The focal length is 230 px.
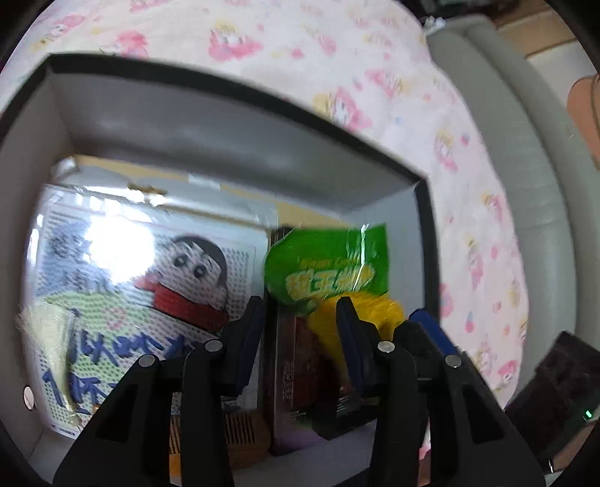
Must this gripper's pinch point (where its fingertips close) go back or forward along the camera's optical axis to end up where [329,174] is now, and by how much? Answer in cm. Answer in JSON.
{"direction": "forward", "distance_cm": 4.0}

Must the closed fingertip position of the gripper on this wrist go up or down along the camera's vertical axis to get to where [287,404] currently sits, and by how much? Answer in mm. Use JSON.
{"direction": "down", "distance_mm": 80}

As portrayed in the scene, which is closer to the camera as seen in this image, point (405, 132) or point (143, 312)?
point (143, 312)

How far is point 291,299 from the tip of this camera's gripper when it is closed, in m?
0.009

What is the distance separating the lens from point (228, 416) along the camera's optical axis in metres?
0.111

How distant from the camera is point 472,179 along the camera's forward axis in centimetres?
37.2

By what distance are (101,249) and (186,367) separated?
0.091 meters

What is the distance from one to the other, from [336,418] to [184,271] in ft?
0.497

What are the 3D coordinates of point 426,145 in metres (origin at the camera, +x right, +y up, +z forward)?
(0.225, 0.173, 0.331)

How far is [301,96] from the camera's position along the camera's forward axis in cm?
24.6

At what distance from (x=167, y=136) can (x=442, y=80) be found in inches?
24.79

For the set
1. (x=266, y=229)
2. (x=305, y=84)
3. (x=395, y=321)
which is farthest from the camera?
(x=305, y=84)

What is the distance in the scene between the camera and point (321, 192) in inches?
7.84

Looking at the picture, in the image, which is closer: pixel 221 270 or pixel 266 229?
pixel 221 270

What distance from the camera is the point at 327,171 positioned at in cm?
16.9

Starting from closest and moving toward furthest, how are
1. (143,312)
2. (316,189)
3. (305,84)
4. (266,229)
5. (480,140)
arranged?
(143,312)
(266,229)
(316,189)
(305,84)
(480,140)

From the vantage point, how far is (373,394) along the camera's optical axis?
63mm

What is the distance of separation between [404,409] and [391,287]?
15.2 centimetres

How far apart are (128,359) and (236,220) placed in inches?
4.44

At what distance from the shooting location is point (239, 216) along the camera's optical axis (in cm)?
15.0

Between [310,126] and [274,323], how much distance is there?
12.6 centimetres

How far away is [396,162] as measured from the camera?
6.03 inches

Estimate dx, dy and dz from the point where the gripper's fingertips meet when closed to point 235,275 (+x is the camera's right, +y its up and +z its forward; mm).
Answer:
(-38, 15, 6)

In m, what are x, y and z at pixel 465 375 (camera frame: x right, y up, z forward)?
(0.057, -0.045, 0.053)

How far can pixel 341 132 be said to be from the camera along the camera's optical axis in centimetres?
12.8

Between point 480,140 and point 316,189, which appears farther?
point 480,140

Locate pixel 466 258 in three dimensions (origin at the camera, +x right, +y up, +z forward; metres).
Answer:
(0.274, -0.023, 0.302)
